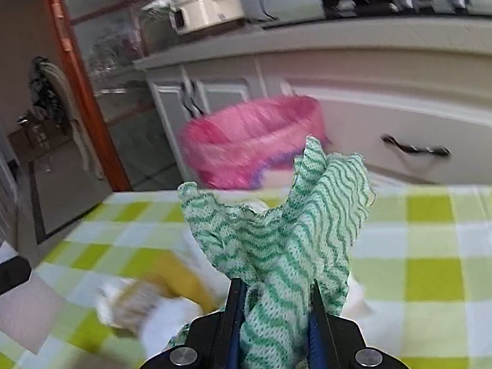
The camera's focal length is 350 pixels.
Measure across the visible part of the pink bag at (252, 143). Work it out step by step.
Actual span: about 22.7 cm
Edges: (190, 165), (323, 120)
Span in pixels = sqrt((323 - 190)^2 + (165 - 120)^2) = 140 px
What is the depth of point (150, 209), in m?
0.549
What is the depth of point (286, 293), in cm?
10.5
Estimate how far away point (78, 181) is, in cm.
269.0
